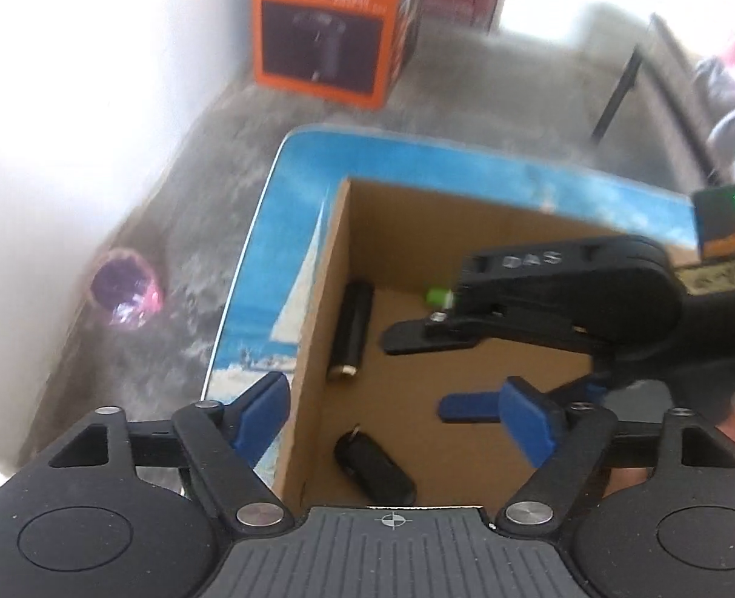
[request] Of the surface at (217, 446) and the surface at (471, 97), which has the smaller depth? Answer in a sentence.
[reply] That's the surface at (217, 446).
[request] What distance separates the surface at (61, 54) from the camera? Answer in a sentence.
[reply] The camera is 554 millimetres from the surface at (61, 54).
[request] I want to know how far the surface at (245, 108) is from the camera. Answer in a sentence.
[reply] That's 1224 millimetres.
[request] Pick the nearer of the surface at (365, 142) and the surface at (90, 253). Answer in a sentence.
[reply] The surface at (365, 142) is in front.
[request] From this vantage point, how far off is the surface at (454, 104)? Answer in a sentence.
[reply] It's 1323 millimetres away.
